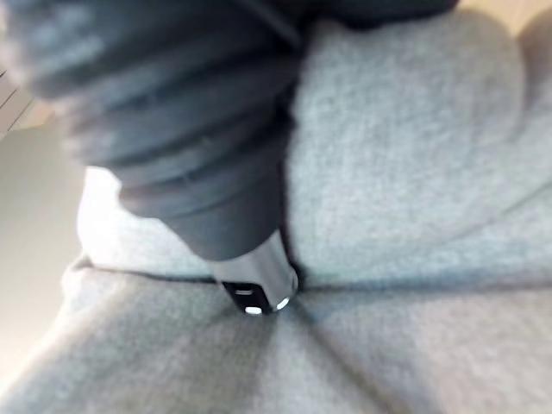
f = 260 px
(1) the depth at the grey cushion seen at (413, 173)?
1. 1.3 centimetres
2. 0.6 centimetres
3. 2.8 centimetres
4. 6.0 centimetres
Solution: 4. 6.0 centimetres
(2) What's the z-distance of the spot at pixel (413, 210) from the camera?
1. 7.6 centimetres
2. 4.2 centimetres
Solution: 1. 7.6 centimetres
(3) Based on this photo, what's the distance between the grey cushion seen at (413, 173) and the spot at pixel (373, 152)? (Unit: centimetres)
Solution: 1.6 centimetres.
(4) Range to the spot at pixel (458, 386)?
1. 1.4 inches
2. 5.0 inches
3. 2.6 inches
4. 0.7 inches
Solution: 3. 2.6 inches
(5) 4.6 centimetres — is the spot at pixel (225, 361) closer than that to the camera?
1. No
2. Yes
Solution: 1. No
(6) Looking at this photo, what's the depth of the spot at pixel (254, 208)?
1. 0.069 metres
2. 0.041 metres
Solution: 1. 0.069 metres
